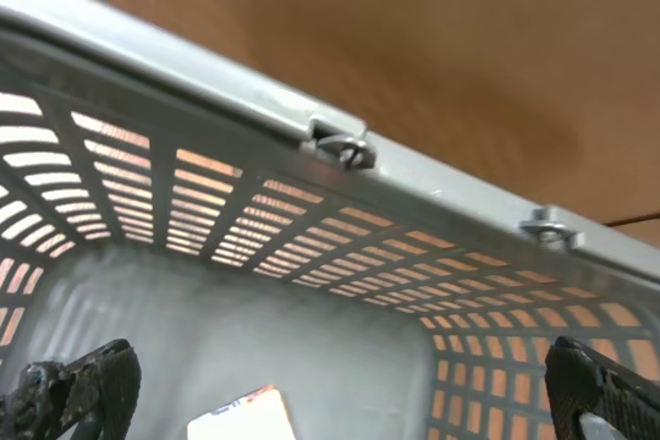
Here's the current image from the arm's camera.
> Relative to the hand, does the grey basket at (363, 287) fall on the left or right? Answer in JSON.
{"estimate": "right"}
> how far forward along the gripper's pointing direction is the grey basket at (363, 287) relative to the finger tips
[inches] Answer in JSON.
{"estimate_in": 7.9}
